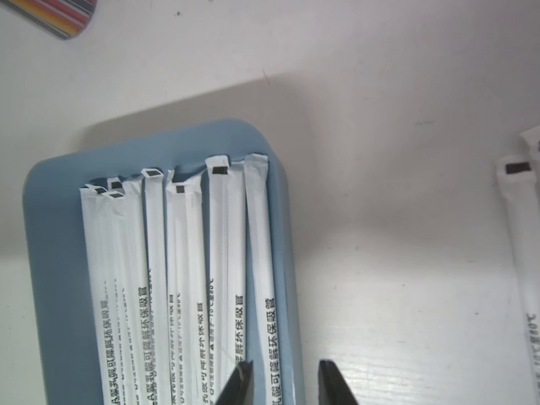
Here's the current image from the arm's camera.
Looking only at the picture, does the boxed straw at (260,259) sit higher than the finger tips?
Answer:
Yes.
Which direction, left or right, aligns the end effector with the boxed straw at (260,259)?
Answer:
Left, judging by the image.
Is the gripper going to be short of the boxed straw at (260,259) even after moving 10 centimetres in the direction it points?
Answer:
No
